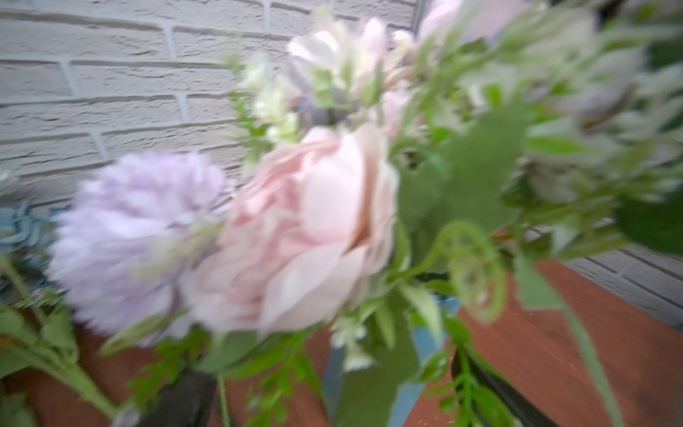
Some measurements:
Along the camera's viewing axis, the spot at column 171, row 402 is 68 mm out.
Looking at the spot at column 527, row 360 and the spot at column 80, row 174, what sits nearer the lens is the spot at column 527, row 360.
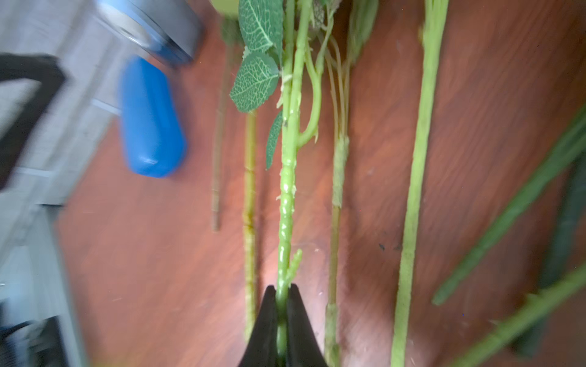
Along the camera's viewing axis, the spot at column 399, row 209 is 129 mm out.
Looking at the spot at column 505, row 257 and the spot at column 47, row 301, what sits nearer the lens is the spot at column 505, row 257.
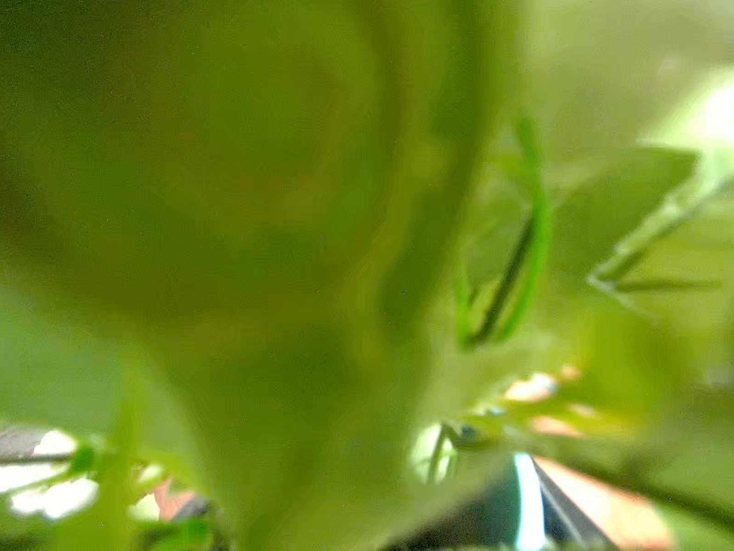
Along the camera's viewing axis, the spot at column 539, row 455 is 116 mm out.
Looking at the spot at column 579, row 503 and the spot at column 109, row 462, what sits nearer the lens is the spot at column 109, row 462.
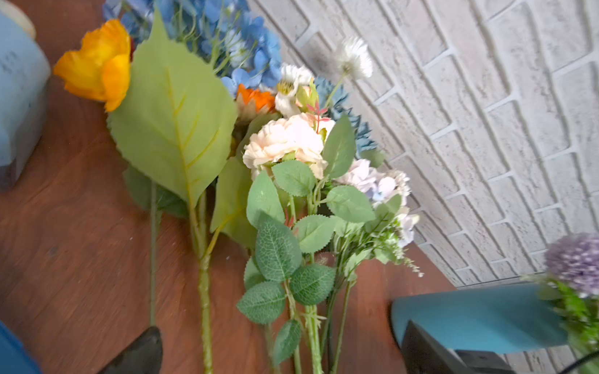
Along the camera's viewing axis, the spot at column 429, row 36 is 417 mm out.
